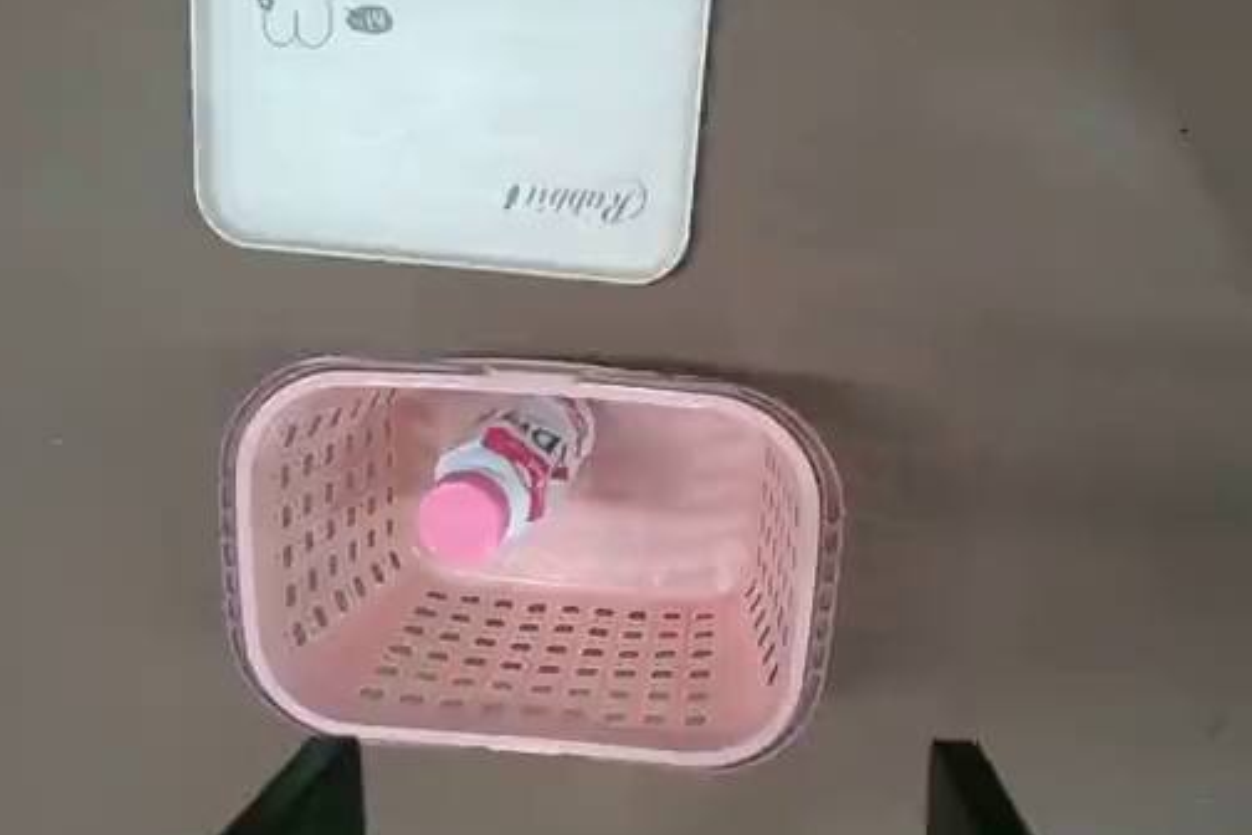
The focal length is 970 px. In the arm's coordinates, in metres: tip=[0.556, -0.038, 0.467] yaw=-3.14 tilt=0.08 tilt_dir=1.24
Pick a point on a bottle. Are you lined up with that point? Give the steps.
Bottle: at (495, 483)
Going straight down, the gripper lands at: (713, 415)
Offset right in the picture ≈ -0.099 m
Offset up in the picture ≈ -0.027 m
Picture right, in the arm's axes = (cos(yaw), sin(yaw)) = (cos(-3.14), sin(-3.14)) = (-1.000, -0.002)
Picture up, in the arm's axes = (-sin(yaw), cos(yaw)) = (0.002, -1.000)
Move = offset right × picture right + offset up × picture up = -0.099 × (-1.000, -0.002) + (-0.027) × (0.002, -1.000) = (0.099, 0.027) m
Goal = tip + move = (0.556, -0.038) + (0.099, 0.027) = (0.655, -0.011) m
Distance to move = √(0.099² + 0.027²) = 0.103 m
Lined up (within 0.02 m)? 0.103 ≥ 0.02, so no
